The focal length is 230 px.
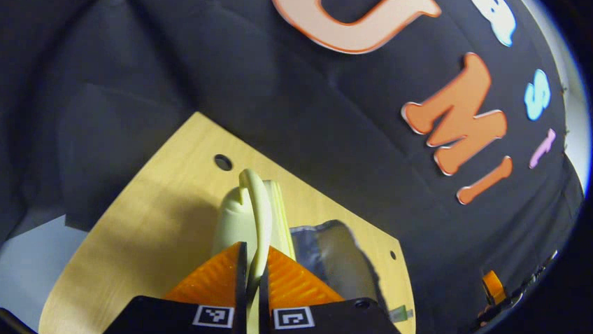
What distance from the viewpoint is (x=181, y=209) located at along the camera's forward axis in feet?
1.183

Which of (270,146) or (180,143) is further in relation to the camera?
(270,146)

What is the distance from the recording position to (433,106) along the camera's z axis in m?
0.519

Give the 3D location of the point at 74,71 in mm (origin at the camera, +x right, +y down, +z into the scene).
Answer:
(-548, -269, 299)

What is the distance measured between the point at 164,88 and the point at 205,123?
0.170 meters

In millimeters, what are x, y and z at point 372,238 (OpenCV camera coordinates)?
(316, 326, 832)

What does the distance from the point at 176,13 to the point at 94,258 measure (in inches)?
22.13

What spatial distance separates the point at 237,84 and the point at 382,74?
36.6 centimetres

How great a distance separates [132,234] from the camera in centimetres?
25.3

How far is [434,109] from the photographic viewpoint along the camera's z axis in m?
0.524

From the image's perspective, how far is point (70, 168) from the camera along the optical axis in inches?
18.17

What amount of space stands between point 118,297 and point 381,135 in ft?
2.288

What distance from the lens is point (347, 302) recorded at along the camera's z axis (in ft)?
0.240

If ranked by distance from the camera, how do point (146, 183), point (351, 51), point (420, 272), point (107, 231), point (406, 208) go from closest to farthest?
point (107, 231), point (146, 183), point (351, 51), point (406, 208), point (420, 272)

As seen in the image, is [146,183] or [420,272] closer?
[146,183]

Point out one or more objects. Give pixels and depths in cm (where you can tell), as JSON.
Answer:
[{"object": "suitcase lid", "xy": [255, 213]}, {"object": "wooden counter", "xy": [143, 230], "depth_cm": 27.3}]

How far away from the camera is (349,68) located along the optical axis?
47.1cm

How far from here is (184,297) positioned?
71 millimetres
